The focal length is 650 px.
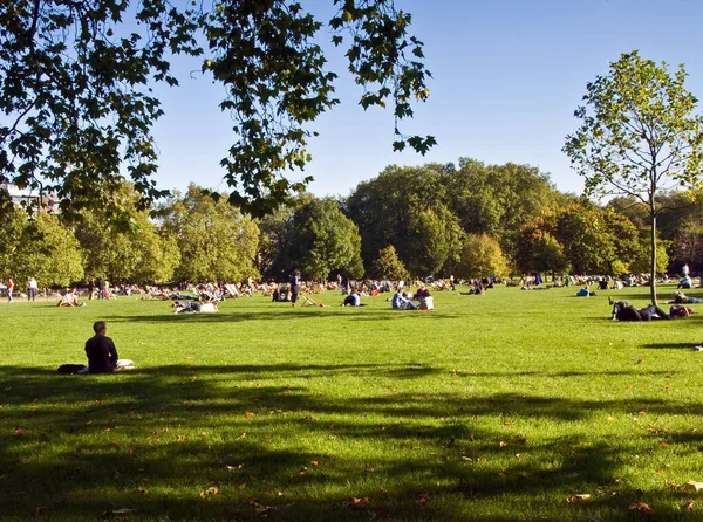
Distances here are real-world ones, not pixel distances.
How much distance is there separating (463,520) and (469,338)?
463 inches

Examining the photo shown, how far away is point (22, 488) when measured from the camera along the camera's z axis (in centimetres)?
543

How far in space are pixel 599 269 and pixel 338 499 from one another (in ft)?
248

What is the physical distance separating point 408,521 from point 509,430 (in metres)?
2.72

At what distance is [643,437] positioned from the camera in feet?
21.6

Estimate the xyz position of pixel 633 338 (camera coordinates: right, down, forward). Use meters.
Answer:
(6.66, 1.84, 15.36)

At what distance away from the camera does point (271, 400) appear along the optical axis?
8703 mm

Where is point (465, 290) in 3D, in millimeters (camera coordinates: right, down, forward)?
(10316, 2698, 58656)

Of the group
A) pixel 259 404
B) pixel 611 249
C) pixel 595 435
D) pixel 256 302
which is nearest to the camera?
pixel 595 435

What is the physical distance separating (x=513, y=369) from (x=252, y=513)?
285 inches

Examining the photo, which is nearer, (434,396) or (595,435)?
(595,435)

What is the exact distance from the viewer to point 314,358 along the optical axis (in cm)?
1276

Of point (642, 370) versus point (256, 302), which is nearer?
point (642, 370)

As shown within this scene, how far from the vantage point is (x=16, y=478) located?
572 centimetres

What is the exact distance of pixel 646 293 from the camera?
143 ft

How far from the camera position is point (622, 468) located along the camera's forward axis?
5.59 m

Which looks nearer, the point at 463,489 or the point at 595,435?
the point at 463,489

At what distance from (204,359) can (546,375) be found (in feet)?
21.6

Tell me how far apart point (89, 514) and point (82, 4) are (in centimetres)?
835

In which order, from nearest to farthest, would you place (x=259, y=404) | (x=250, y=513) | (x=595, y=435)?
(x=250, y=513) → (x=595, y=435) → (x=259, y=404)

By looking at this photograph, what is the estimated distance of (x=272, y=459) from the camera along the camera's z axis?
608 cm

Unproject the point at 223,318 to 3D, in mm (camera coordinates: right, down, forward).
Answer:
(-4993, 2257, 25281)

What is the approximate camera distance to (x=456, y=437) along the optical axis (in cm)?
669
